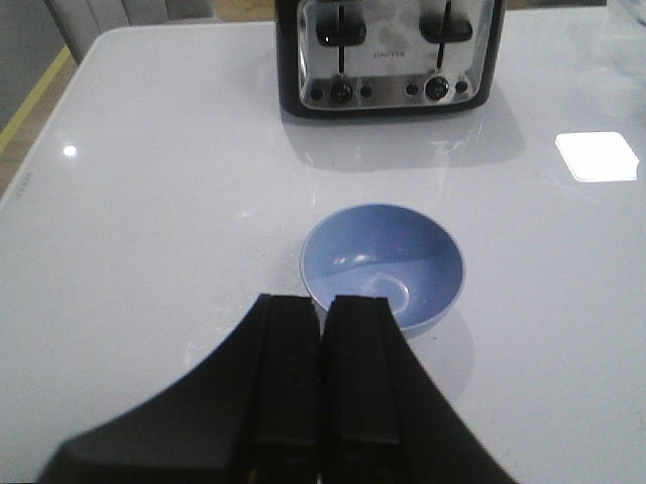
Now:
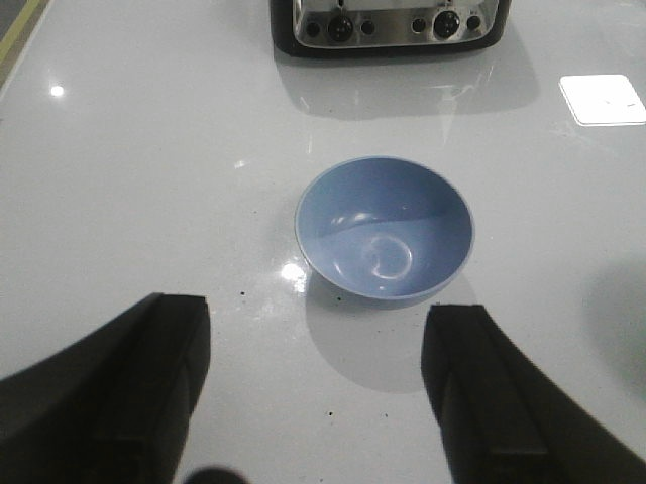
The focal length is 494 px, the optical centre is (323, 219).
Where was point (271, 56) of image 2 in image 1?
[278, 117]
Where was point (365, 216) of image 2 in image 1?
[365, 257]
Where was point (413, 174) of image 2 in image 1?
[408, 219]
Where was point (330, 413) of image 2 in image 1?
hidden
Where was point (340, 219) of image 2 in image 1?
[342, 260]
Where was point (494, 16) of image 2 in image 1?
[479, 81]
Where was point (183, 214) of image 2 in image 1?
[196, 258]
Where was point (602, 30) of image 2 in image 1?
[581, 92]
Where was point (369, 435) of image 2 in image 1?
hidden
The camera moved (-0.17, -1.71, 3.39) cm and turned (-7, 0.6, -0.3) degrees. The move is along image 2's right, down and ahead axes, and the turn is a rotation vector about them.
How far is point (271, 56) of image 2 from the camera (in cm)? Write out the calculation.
Match in image 1: (278, 117)
Lens distortion: small
Corrected for the turn = (278, 117) rotated by (7, -0.6, 0.3) degrees = (272, 52)
Disparity in y = 52 - 56 = -4 px, too small to triangulate
Estimated depth ≈ 58.4 cm
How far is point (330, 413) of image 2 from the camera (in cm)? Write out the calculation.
Match in image 1: hidden, so can't triangulate
Estimated depth ≈ 34.2 cm
